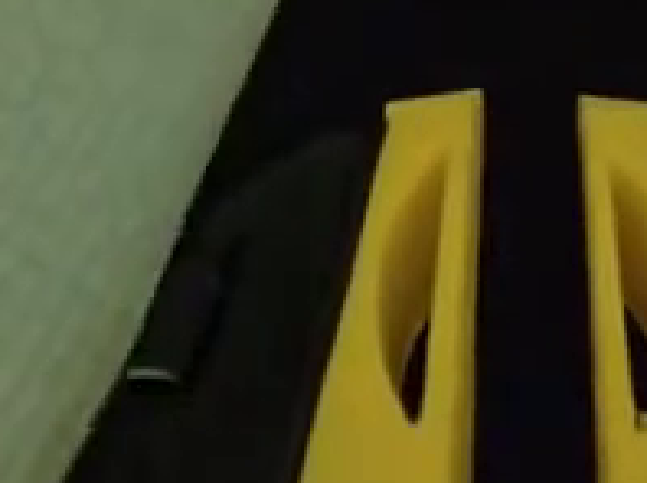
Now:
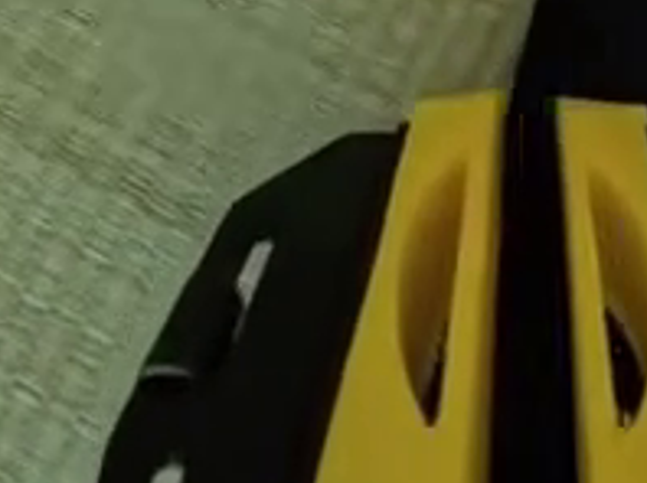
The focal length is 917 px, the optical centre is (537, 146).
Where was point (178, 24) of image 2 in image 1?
out of view
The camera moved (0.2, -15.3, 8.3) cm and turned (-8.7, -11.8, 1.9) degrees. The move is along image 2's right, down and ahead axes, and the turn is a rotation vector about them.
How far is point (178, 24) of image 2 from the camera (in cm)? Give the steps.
In image 1: out of view, so can't triangulate
Depth: about 21.3 cm
